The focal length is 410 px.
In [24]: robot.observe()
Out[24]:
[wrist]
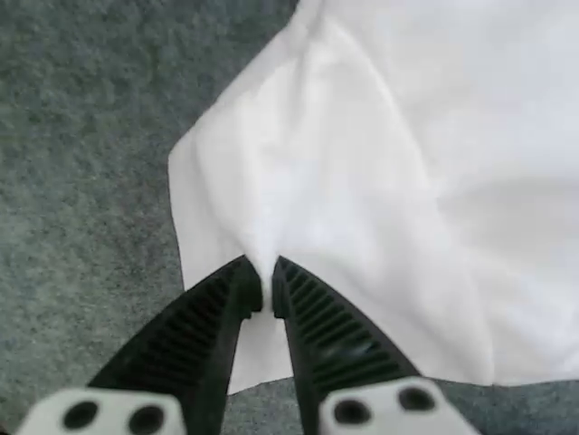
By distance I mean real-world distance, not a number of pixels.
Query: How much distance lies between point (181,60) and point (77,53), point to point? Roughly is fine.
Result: 3 centimetres
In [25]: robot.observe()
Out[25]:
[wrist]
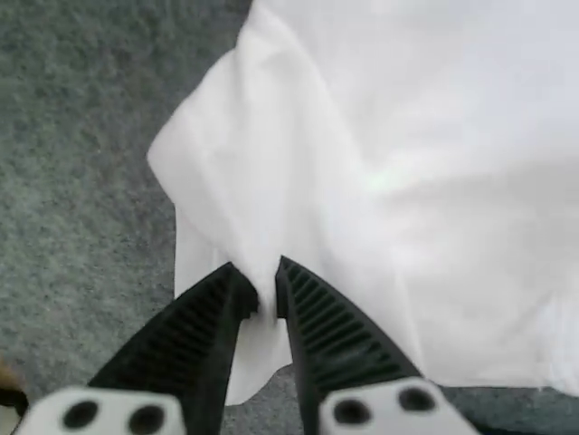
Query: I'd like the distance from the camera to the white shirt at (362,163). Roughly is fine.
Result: 13 centimetres
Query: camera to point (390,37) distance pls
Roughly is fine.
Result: 11 centimetres
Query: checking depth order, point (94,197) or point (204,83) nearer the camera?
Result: point (204,83)
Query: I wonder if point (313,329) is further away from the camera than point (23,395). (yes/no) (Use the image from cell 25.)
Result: no
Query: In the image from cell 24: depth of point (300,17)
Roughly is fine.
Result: 11 centimetres
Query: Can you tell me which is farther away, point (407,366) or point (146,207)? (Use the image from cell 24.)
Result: point (146,207)
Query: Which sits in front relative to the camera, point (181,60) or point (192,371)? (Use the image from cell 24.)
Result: point (192,371)
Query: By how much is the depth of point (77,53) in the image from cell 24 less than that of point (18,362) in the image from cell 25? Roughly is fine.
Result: 8 centimetres
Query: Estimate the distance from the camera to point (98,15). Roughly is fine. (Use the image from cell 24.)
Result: 11 centimetres
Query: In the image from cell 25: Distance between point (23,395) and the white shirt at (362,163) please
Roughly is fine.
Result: 20 centimetres
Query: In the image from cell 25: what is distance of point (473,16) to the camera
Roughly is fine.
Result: 11 centimetres
